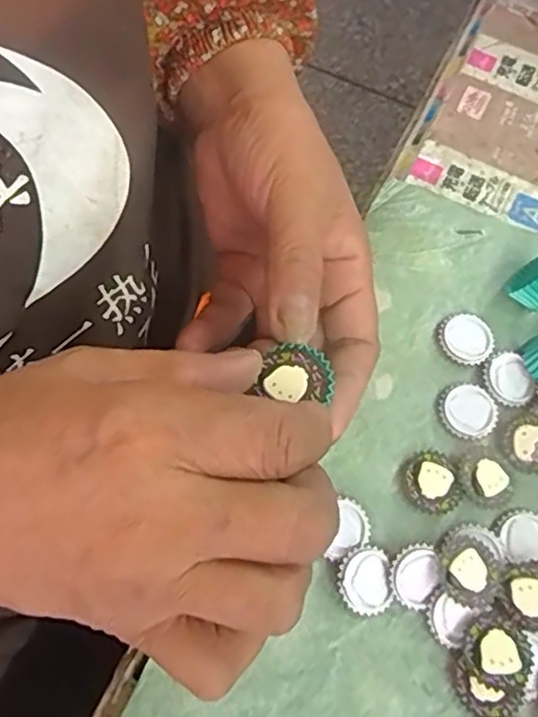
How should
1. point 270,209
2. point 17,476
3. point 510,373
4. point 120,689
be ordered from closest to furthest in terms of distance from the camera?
1. point 17,476
2. point 270,209
3. point 120,689
4. point 510,373

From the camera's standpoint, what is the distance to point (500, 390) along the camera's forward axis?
326 millimetres

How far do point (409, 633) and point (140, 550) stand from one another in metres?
0.162

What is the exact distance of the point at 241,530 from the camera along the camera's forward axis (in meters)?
0.185

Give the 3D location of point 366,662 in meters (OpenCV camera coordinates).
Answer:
(0.041, 0.129, 0.290)

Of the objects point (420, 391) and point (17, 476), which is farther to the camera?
point (420, 391)

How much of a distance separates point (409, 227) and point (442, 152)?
0.058 m

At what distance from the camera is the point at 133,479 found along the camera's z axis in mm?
177

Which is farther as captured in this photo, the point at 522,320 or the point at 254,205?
the point at 522,320

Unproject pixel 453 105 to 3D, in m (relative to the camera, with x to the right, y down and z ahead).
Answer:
(0.114, -0.156, 0.386)

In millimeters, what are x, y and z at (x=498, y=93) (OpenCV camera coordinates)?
(143, -166, 390)

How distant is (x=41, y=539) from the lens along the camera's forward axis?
0.187 m

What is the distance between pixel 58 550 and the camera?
0.612 feet

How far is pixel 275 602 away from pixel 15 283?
16.2 cm

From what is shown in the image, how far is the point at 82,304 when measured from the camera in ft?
0.899

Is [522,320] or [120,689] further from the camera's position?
[522,320]

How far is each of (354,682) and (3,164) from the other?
0.834 ft

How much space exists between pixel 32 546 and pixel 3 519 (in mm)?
12

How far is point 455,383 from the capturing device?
1.076 feet

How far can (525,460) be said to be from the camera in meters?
0.314

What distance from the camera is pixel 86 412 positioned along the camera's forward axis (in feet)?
0.590

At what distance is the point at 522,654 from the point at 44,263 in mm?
255

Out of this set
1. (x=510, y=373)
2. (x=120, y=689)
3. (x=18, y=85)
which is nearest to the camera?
(x=18, y=85)
